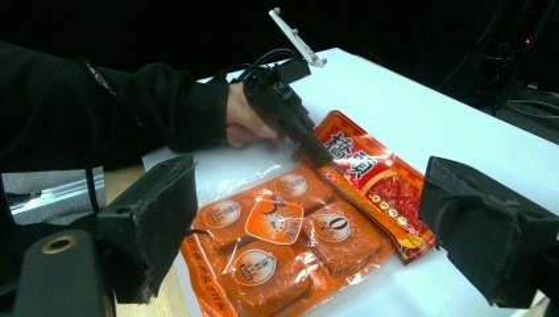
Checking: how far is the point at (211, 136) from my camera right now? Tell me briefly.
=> The camera is separated from the point at (211, 136) by 384 millimeters.
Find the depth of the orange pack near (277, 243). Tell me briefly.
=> From the viewpoint of this photo, the orange pack near (277, 243) is 264 millimeters away.
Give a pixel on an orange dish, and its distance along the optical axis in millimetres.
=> I can't answer that: there isn't an orange dish in the photo.
